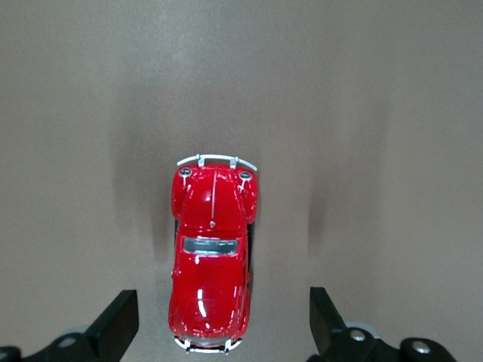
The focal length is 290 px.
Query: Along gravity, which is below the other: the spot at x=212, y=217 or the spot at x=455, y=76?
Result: The spot at x=455, y=76
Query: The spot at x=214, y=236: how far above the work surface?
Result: Approximately 3.2cm
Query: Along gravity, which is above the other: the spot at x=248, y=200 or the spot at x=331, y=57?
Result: The spot at x=248, y=200
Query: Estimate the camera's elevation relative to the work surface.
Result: Approximately 16.8cm
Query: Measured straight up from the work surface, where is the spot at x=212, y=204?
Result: Approximately 3.1cm
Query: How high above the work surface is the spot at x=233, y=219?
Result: Approximately 3.1cm
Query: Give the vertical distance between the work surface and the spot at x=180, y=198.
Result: Approximately 2.4cm
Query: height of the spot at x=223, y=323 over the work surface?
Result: Approximately 3.6cm
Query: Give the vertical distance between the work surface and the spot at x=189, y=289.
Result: Approximately 3.5cm
